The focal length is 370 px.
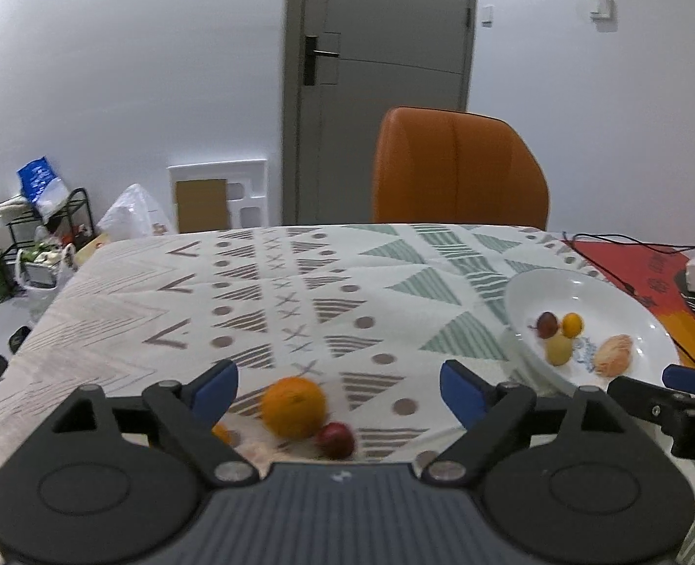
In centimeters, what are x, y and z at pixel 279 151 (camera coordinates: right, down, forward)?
(-30.6, -58.6, 154.1)

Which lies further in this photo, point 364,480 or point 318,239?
point 318,239

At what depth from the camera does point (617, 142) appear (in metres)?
0.775

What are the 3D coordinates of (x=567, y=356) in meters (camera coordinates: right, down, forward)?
(0.190, 0.065, 0.269)

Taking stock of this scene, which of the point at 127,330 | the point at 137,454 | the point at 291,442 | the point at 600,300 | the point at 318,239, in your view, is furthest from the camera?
the point at 318,239

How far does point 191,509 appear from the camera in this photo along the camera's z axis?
1.84 inches

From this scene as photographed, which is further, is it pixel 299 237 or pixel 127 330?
pixel 299 237

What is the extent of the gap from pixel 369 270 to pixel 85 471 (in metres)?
0.360

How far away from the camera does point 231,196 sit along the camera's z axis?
157.9cm

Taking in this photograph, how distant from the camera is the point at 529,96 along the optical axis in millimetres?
1129

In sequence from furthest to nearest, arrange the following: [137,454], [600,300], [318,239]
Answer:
1. [318,239]
2. [600,300]
3. [137,454]

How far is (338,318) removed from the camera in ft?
1.056

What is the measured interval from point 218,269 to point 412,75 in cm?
149.0

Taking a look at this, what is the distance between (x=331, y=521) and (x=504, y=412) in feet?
0.176

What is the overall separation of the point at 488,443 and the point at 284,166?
1645mm

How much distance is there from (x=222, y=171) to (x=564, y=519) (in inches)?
65.78

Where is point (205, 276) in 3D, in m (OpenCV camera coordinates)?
(-0.152, -0.007, 0.371)

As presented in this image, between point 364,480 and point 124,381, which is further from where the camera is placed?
point 124,381

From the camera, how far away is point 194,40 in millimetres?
1193

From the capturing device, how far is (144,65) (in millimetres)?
1192

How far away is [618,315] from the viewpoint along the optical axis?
318mm

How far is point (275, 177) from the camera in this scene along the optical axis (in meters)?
1.597

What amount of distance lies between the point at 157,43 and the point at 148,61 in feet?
0.292
